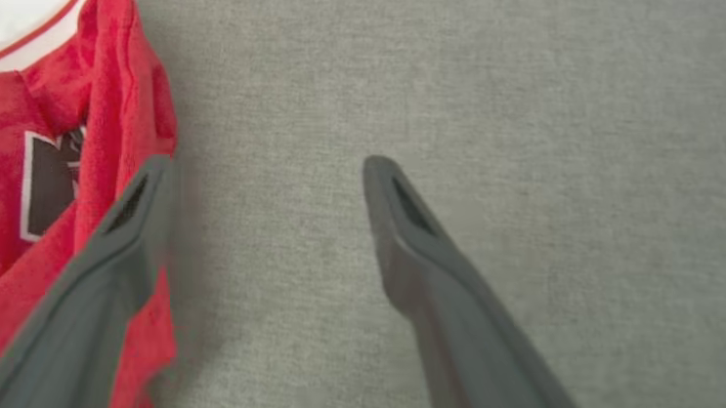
- Depth to the point at (33, 203), please. Use centimetres.
= 15.2
- What's the length of the vector from the point at (612, 63) to the point at (633, 148), in centimetres?
= 4.2
- In the actual world, the point at (291, 184) is how far from the point at (721, 111), in centimetres?
= 18.4
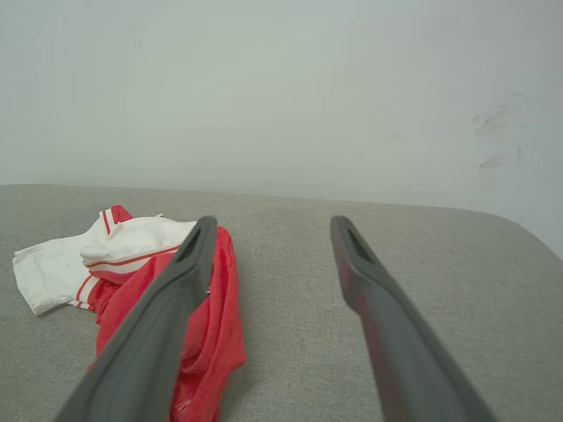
- Depth to the point at (324, 126), please. Use centimetres.
= 62.0
- What's the length of the vector from the point at (106, 263) to the garment at (130, 270), in centimetres?
= 2.7
- In the actual world, the point at (324, 126) is how far from the point at (165, 247), in centimetres?
= 43.8
